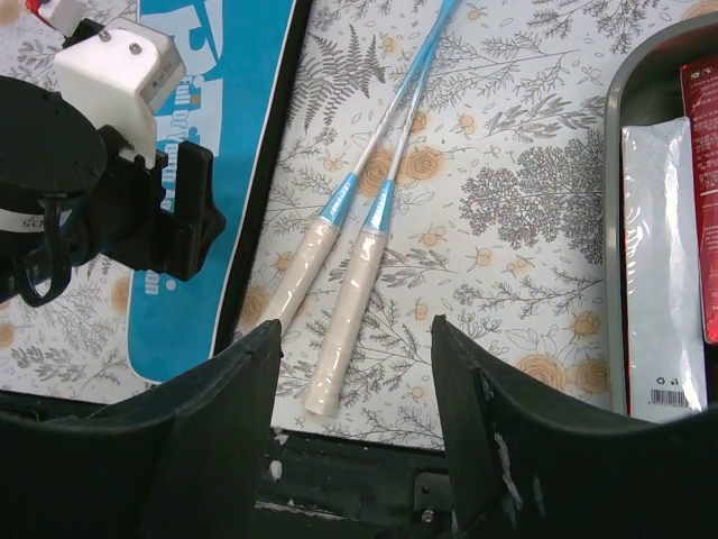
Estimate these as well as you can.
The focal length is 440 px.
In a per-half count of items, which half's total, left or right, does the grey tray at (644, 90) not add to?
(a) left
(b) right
a
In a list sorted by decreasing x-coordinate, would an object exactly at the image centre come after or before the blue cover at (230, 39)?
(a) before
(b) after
a
